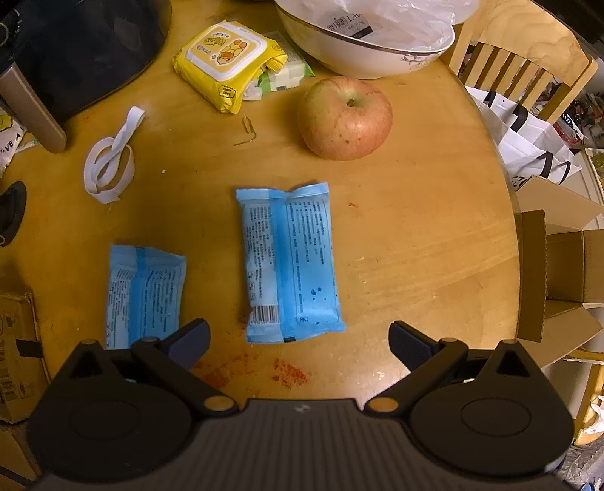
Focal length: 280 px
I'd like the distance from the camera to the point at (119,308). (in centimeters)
Roughly 19.6 cm from the viewpoint.
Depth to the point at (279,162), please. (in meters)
Its depth is about 0.241 m.
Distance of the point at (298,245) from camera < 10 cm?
no
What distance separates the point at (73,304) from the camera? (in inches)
That's 8.1 in.
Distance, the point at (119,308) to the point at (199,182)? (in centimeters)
About 13.1 cm, straight-line.
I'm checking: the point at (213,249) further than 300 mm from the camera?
no
